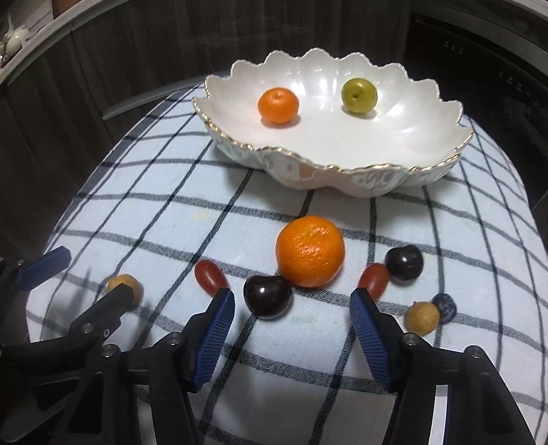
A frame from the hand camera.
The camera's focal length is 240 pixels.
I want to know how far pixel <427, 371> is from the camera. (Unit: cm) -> Its depth is about 5.2 cm.
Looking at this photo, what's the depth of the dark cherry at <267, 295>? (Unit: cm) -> Looks like 13.1 cm.
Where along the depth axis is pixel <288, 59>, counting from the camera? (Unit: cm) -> 28.8 cm or so.
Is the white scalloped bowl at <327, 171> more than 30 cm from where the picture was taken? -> Nope
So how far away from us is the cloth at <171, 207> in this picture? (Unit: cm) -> 20.4 cm or so.
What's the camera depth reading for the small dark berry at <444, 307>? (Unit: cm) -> Roughly 11.8 cm from the viewpoint.
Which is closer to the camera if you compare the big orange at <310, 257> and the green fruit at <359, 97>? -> The big orange is closer.
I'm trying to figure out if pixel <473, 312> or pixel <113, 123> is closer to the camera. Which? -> Pixel <473, 312>.
